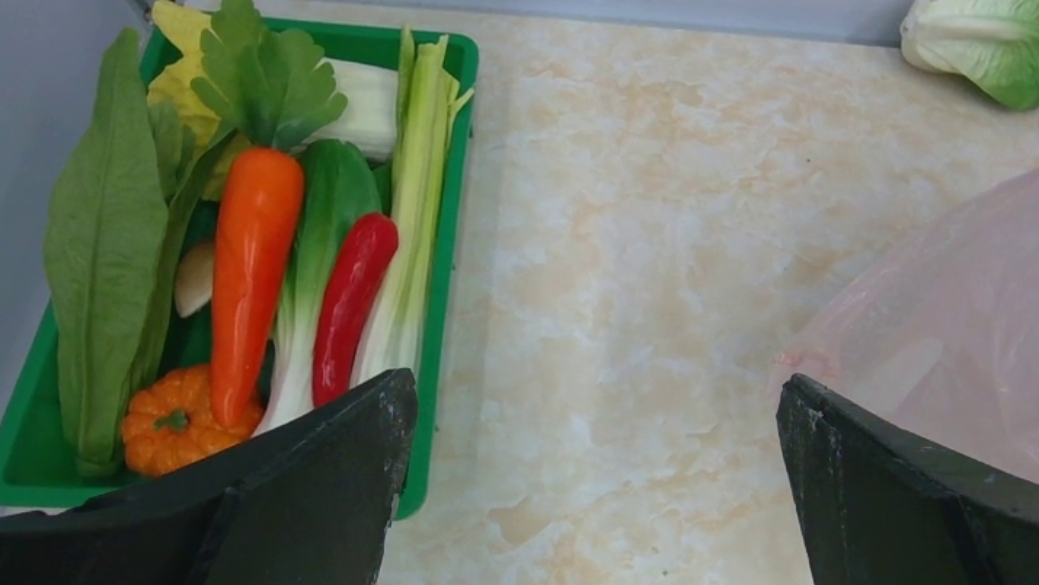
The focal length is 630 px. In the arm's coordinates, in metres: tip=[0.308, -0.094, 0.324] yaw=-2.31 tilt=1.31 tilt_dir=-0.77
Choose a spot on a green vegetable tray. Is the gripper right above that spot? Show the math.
Green vegetable tray: pixel (29, 479)
Going straight down, the gripper lands at: (543, 526)
Gap right in the picture ≈ -0.303 m
Gap up in the picture ≈ 0.016 m
Picture right, in the arm's axes = (cos(yaw), sin(yaw)) = (cos(-2.31), sin(-2.31)) = (-0.674, -0.739)
Picture up, in the arm's axes = (-sin(yaw), cos(yaw)) = (0.739, -0.674)
Move = gap right × picture right + gap up × picture up = -0.303 × (-0.674, -0.739) + 0.016 × (0.739, -0.674) = (0.216, 0.213) m
Target = tip + move = (0.308, -0.094) + (0.216, 0.213) = (0.524, 0.119) m
Length of the move = √(0.216² + 0.213²) = 0.303 m
Lined up (within 0.02 m)? 0.303 ≥ 0.02, so no
